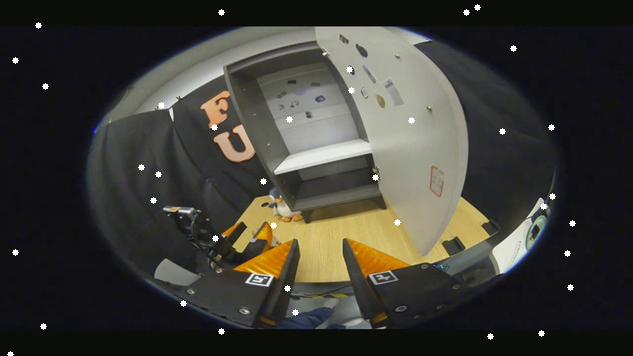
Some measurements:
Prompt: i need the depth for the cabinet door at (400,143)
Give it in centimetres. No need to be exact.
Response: 31 cm

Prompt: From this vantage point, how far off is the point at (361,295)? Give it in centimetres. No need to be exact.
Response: 7 cm

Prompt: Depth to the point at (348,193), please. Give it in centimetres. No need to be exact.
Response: 73 cm

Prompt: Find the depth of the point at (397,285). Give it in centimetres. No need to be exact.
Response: 6 cm

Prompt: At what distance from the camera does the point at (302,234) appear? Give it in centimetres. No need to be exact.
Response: 68 cm

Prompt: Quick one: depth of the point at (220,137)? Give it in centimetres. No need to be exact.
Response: 99 cm

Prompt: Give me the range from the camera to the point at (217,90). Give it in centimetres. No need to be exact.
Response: 81 cm

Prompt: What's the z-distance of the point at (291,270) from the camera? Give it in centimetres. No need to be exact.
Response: 10 cm

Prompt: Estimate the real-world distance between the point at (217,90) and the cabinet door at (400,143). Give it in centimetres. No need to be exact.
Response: 126 cm

